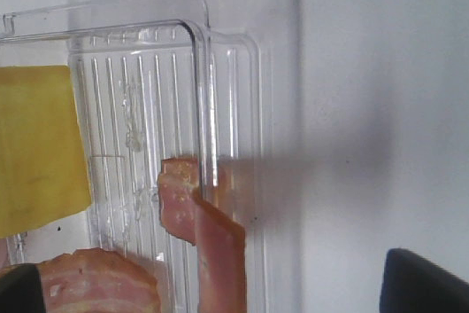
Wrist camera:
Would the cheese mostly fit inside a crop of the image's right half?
No

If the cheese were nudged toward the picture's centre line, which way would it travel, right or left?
Right

